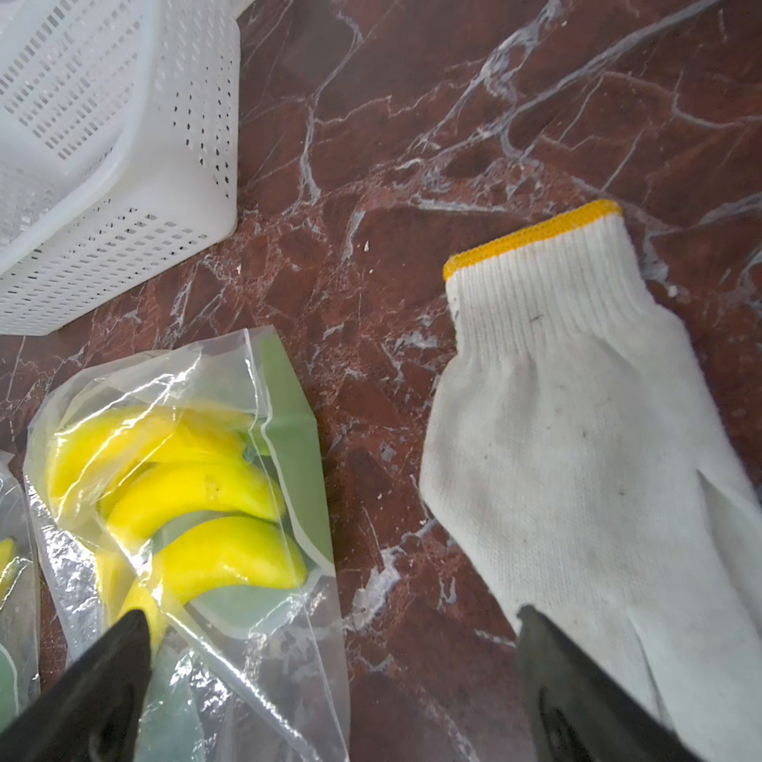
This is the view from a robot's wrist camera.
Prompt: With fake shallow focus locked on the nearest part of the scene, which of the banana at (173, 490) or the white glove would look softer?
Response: The banana

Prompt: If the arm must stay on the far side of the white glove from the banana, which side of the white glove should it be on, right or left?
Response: Right

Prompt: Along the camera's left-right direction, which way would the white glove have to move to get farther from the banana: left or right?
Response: Right

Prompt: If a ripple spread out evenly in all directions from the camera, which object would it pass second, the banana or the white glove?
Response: The banana

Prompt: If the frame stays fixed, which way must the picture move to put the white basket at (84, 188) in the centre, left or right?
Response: Right

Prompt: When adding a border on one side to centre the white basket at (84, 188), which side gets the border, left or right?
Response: Left

